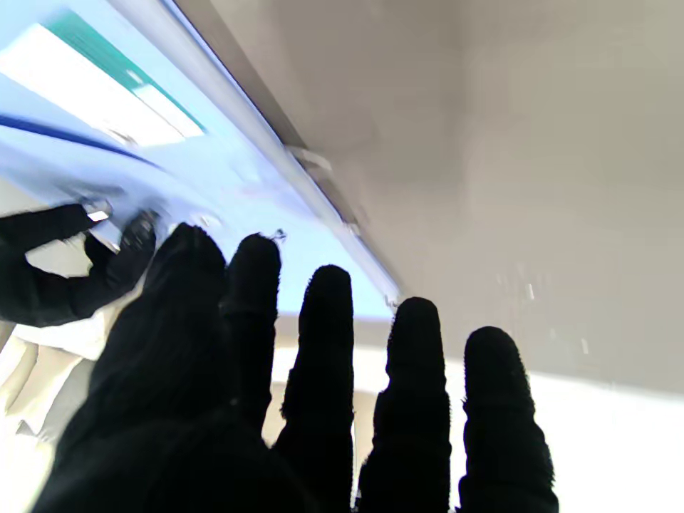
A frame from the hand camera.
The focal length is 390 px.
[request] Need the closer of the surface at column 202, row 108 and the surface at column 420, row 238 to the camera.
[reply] It's the surface at column 202, row 108.
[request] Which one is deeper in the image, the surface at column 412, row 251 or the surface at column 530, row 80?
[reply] It's the surface at column 412, row 251.
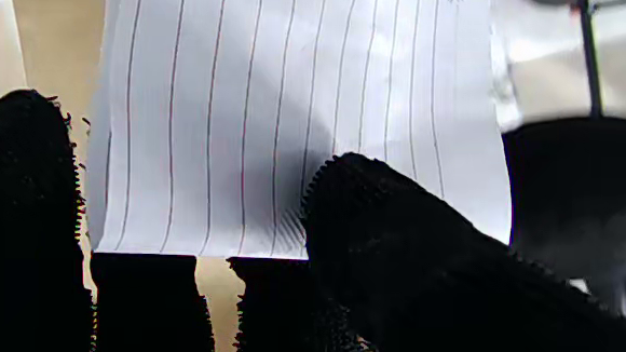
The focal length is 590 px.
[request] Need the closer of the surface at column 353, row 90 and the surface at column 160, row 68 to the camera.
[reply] It's the surface at column 160, row 68.
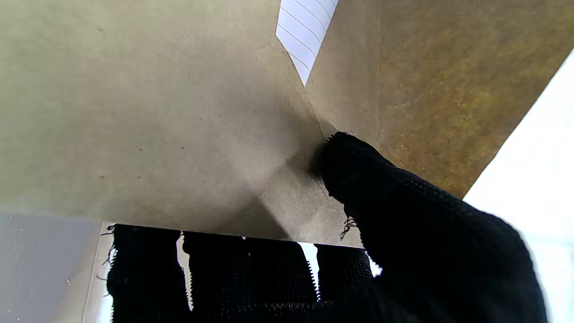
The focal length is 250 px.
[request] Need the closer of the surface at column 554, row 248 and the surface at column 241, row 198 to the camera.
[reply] It's the surface at column 241, row 198.
